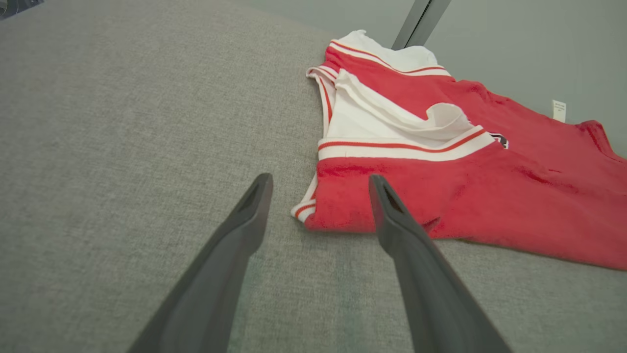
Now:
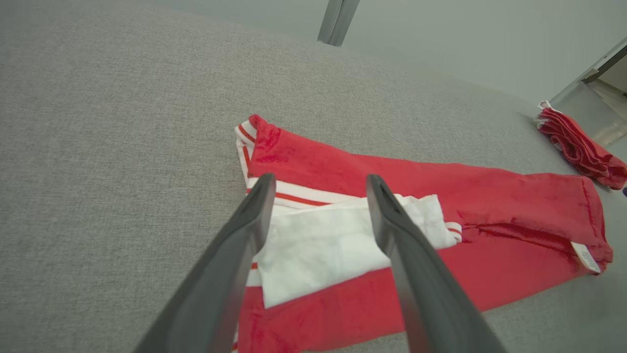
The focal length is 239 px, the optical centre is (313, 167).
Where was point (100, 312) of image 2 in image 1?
[141, 321]
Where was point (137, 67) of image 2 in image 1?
[223, 53]
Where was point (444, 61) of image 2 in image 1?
[525, 92]
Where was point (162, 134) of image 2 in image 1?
[240, 121]
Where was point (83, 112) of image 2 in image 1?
[164, 87]
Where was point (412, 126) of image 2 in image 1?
hidden
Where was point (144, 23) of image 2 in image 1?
[232, 16]
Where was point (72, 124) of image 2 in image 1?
[151, 97]
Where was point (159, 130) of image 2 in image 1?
[238, 117]
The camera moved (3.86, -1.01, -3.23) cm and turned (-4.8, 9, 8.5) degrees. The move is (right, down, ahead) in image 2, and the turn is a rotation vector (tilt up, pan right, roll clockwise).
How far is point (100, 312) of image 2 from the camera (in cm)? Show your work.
Same point in image 1: (141, 321)
Lens distortion: too large to triangulate
Depth ≈ 12.3 cm
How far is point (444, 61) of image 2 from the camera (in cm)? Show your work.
Same point in image 1: (525, 92)
Lens distortion: too large to triangulate
Depth ≈ 76.3 cm
